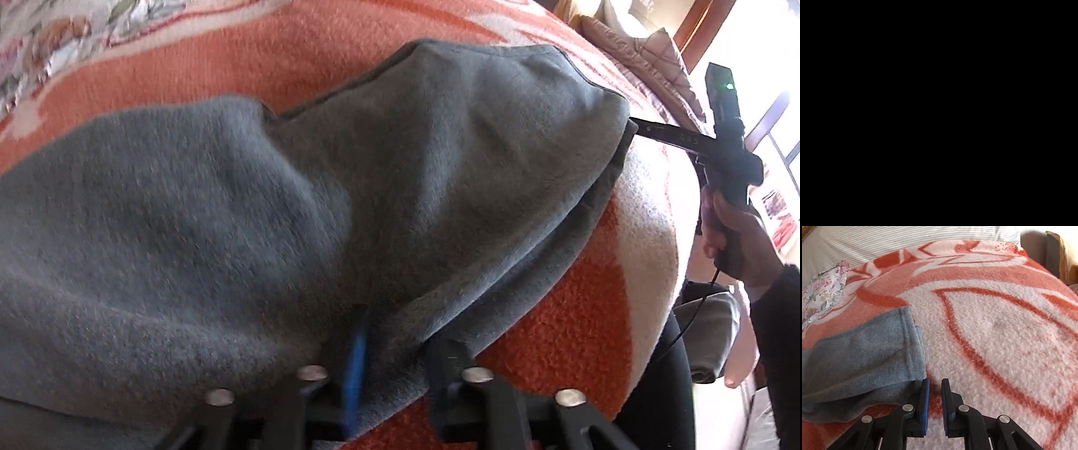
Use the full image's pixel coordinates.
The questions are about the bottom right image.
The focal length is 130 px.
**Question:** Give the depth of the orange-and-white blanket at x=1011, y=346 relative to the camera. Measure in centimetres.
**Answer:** Approx. 14.4 centimeters.

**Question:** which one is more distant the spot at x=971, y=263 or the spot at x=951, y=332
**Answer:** The spot at x=971, y=263.

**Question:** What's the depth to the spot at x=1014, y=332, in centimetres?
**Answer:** Approx. 15.7 centimeters.

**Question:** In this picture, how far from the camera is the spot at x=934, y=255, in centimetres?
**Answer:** Approx. 44.5 centimeters.

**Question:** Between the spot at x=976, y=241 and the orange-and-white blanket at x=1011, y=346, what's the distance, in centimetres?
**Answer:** Approx. 48.6 centimeters.

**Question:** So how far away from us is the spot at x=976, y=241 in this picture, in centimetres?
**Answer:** Approx. 41.8 centimeters.

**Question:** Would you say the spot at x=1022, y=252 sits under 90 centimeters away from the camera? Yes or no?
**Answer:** Yes.

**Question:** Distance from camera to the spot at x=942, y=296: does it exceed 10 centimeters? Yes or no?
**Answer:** Yes.

